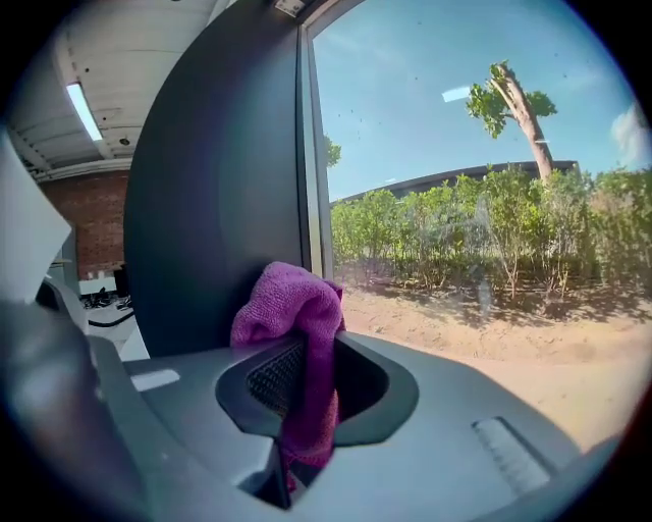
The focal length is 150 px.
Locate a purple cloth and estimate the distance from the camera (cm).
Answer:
[290, 311], 9.4 cm

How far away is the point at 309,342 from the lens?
9.1 cm

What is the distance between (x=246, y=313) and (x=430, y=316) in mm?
784

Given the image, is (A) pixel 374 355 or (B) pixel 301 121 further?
(B) pixel 301 121

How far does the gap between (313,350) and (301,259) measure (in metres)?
0.067

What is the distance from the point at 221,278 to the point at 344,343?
0.085 m

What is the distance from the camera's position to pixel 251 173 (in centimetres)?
9.8

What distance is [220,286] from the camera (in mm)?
85

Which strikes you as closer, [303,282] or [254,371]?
[254,371]

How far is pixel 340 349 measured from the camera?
0.285 feet

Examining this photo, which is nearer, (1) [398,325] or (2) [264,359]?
(2) [264,359]

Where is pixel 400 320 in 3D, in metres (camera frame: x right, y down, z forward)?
(0.343, 0.282, 0.617)

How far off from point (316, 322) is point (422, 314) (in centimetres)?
75.8

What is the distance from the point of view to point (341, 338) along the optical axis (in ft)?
0.286

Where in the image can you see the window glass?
(479, 195)

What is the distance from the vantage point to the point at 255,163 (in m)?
0.099

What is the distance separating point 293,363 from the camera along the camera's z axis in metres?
0.080

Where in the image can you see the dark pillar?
[215,205]

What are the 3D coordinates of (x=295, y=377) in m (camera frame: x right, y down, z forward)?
(-0.018, 0.077, 0.083)

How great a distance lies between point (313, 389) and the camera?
0.093m
